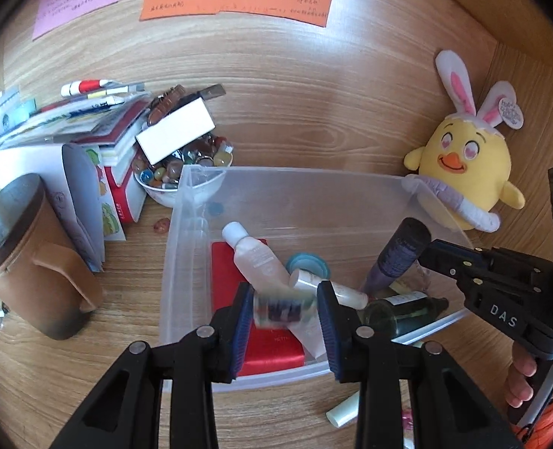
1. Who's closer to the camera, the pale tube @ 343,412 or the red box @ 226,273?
The pale tube.
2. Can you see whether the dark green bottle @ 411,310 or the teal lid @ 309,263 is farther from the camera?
The teal lid.
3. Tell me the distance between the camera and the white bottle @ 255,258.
Approximately 7.3 inches.
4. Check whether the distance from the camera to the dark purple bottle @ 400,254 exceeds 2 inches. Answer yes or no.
Yes.
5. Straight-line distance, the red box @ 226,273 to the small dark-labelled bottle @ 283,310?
Approximately 3.4 inches.
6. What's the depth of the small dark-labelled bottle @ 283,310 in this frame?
Approximately 4.4 inches.
